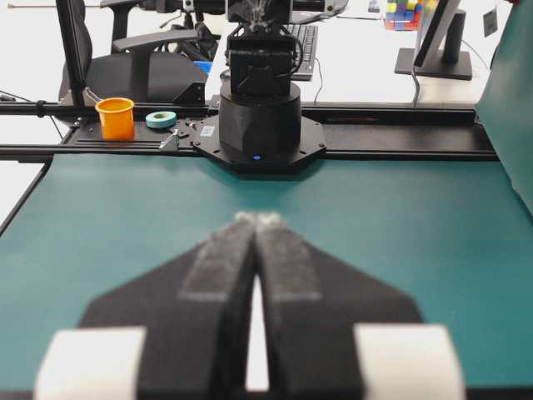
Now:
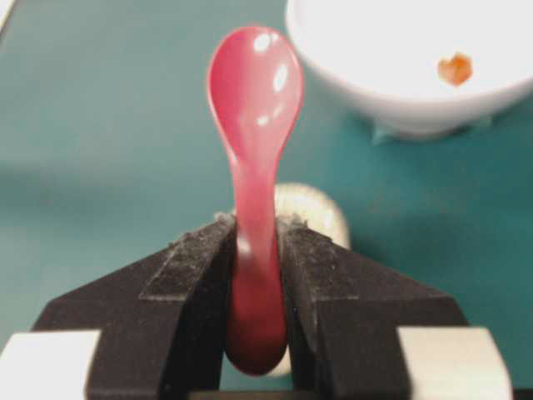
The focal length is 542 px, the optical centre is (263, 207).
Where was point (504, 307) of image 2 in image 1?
out of view
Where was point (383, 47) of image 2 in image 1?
[257, 354]
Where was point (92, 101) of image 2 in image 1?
[31, 346]
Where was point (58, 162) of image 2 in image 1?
out of view
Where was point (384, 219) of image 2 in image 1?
out of view
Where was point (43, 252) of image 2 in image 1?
out of view
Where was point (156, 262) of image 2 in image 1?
on the gripper
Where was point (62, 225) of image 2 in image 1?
out of view
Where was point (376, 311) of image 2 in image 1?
on the gripper
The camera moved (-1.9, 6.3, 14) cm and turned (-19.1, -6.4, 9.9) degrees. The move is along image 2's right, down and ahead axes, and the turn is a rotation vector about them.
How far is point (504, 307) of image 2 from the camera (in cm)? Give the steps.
In image 1: out of view, so can't triangulate
Estimated depth ~ 24.4 cm
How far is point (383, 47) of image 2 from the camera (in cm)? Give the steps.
In image 1: (257, 354)
Lens distortion: small
Without the rotation = (257, 354) rotated by (19.1, 6.4, -9.9) degrees = (327, 165)
Shift in y = 165 - 47 = 118 px
Pixels from centre = 165 - 207 = -42 px
Depth = (focal length * move down - pixels from centre * move ahead) / shift = (542 * 6.3 - (-42) * 14) / 118 = (3414.6 - (-588)) / 118 = 4002.6 / 118 = 33.9 cm
